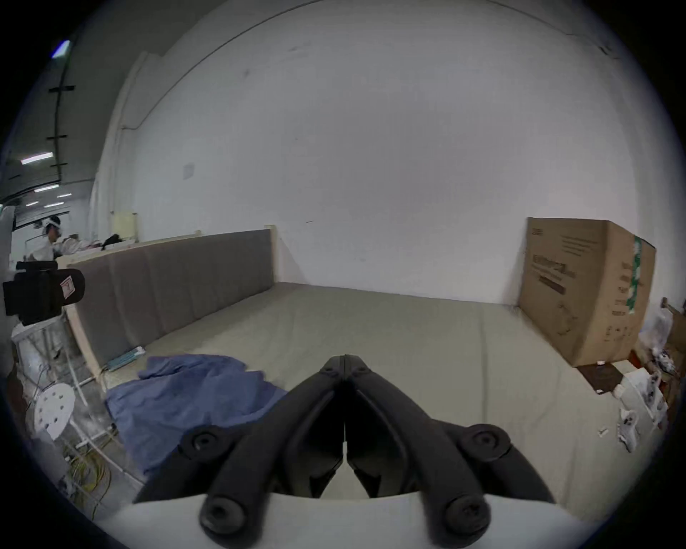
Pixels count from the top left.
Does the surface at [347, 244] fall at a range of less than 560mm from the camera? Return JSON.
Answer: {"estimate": false}
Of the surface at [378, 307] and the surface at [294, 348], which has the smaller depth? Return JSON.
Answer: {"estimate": "surface at [294, 348]"}
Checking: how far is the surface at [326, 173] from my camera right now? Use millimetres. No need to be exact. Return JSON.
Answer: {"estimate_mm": 1079}
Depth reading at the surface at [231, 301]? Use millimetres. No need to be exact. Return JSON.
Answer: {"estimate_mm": 932}
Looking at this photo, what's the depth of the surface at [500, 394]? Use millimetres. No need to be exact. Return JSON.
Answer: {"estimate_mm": 349}
